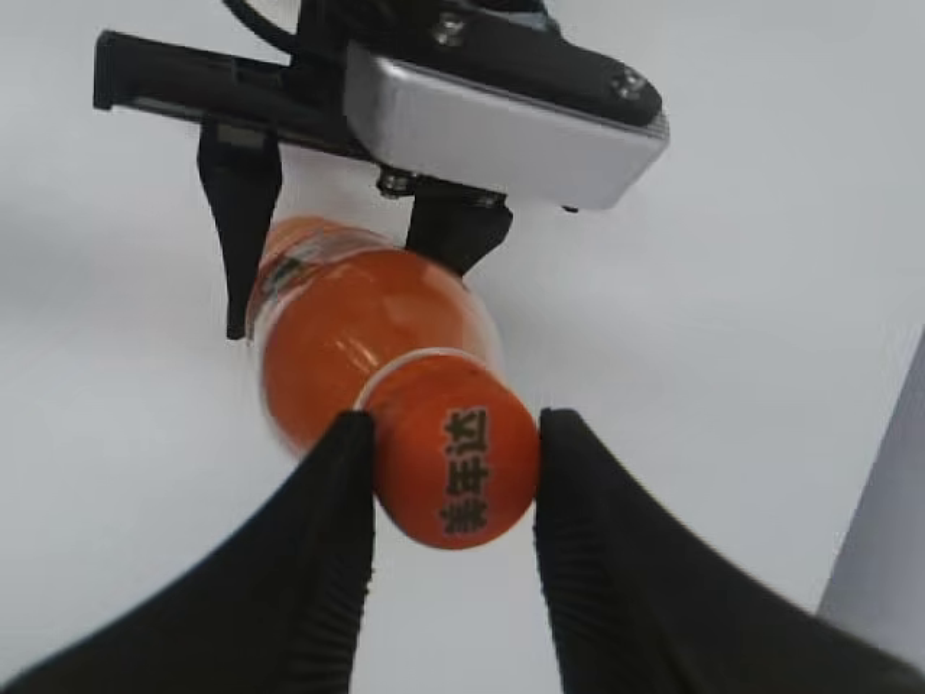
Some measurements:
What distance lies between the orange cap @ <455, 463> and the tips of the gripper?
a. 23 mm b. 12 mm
b
